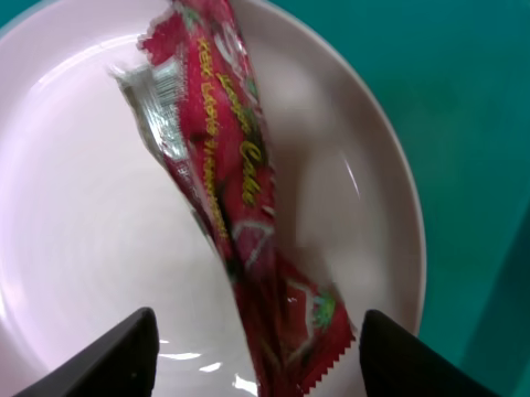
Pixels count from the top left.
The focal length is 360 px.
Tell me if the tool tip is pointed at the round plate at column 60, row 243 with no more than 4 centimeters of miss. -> No
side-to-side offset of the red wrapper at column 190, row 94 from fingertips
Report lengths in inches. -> 0.8 inches left
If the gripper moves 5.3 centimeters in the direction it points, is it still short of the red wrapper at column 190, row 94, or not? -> No
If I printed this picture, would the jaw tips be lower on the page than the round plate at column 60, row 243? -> Yes
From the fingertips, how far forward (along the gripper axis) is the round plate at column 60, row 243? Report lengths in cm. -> 5.8 centimeters
